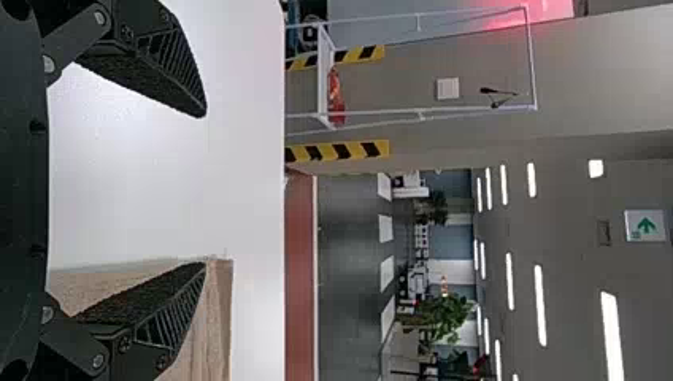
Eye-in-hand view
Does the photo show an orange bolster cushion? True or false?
false

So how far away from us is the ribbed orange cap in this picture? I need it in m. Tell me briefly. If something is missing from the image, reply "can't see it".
can't see it

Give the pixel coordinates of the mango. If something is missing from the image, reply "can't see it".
can't see it

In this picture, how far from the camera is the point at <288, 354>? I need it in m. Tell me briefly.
The depth of the point at <288, 354> is 2.51 meters.

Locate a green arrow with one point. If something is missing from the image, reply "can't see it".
<645, 224>

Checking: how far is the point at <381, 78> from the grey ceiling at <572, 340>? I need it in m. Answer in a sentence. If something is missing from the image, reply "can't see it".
In the real scene, the point at <381, 78> and the grey ceiling at <572, 340> are separated by 4.47 meters, point to point.

